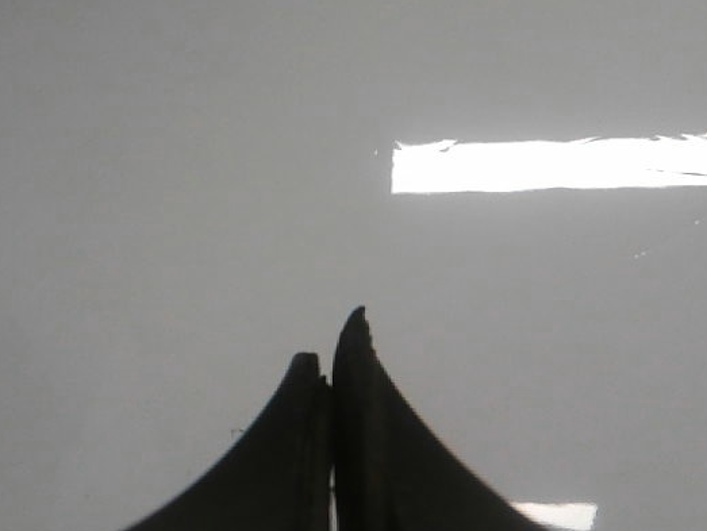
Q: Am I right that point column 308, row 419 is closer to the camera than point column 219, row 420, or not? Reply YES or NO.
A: YES
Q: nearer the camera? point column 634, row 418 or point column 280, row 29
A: Point column 634, row 418
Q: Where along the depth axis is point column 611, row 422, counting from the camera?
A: 44.1 centimeters
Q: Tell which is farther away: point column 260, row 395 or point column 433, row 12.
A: Point column 433, row 12
